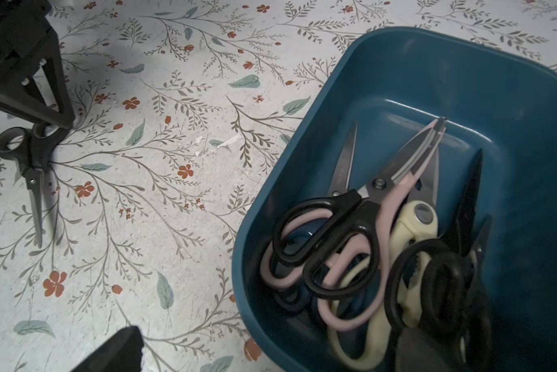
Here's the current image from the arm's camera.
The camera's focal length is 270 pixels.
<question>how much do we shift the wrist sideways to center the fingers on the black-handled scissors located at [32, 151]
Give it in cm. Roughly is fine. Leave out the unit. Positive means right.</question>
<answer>-22</answer>
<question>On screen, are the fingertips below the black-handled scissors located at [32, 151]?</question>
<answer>yes</answer>
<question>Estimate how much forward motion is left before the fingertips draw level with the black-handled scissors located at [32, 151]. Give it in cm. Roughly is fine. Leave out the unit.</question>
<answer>17</answer>
